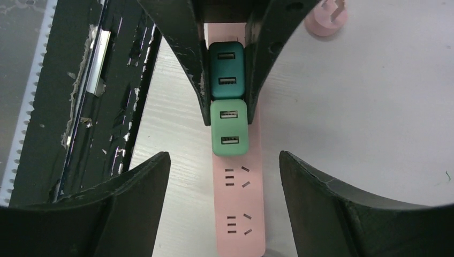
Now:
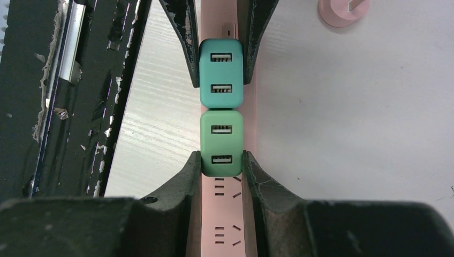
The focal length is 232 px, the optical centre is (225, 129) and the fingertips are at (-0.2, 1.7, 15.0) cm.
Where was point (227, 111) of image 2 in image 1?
[233, 99]
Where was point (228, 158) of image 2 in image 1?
[235, 139]
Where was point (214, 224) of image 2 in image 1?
[226, 214]
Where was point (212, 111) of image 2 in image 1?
[220, 100]
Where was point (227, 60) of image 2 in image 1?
[231, 58]
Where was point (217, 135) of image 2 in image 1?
[225, 119]
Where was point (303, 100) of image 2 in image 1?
[299, 100]
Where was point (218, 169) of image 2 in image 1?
[227, 149]
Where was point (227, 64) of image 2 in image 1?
[231, 61]
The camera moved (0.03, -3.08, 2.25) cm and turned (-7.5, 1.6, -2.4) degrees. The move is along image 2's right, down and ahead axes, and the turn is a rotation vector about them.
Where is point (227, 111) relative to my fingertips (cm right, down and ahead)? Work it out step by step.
Same point in image 1: (233, 99)
Lens distortion: small
Corrected for the turn = (233, 99) rotated by (7.5, -1.6, 2.4) degrees = (229, 68)
Parallax in y = 68 − 111 = -43 px
Pixels from centre = 68 − 129 = -61 px
Depth = (focal length × move down − pixels from centre × move ahead) ÷ parallax = (232 × (-3.08) − (-61) × 2.25) ÷ (-43) = (-714.56 − (-137.25)) ÷ (-43) = -577.31 ÷ (-43) = 13.4 cm
Right of the camera = (x − centre x) × depth ÷ focal length = (227 − 225) × 13.4 ÷ 232 = 0.1 cm
Down from the camera = (y − centre y) × depth ÷ focal length = (111 − 129) × 13.4 ÷ 232 = -1.0 cm
Offset = (right, down, depth) − fingertips = (0.1, -1.0, 13.4) − (-0.2, 1.7, 15.0) = (0.3, -2.7, -1.6) cm
Between the fingers? no
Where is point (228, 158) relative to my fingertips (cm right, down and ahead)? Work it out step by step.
Same point in image 1: (235, 139)
Lens distortion: small
Corrected for the turn = (235, 139) rotated by (7.5, -1.6, 2.4) degrees = (229, 109)
Parallax in y = 109 − 158 = -49 px
Pixels from centre = 109 − 129 = -20 px
Depth = (focal length × move down − pixels from centre × move ahead) ÷ parallax = (232 × (-3.08) − (-20) × 2.25) ÷ (-49) = (-714.56 − (-45)) ÷ (-49) = -669.56 ÷ (-49) = 13.7 cm
Right of the camera = (x − centre x) × depth ÷ focal length = (228 − 225) × 13.7 ÷ 232 = 0.2 cm
Down from the camera = (y − centre y) × depth ÷ focal length = (158 − 129) × 13.7 ÷ 232 = 1.7 cm
Offset = (right, down, depth) − fingertips = (0.2, 1.7, 13.7) − (-0.2, 1.7, 15.0) = (0.4, 0.0, -1.3) cm
Between the fingers? yes
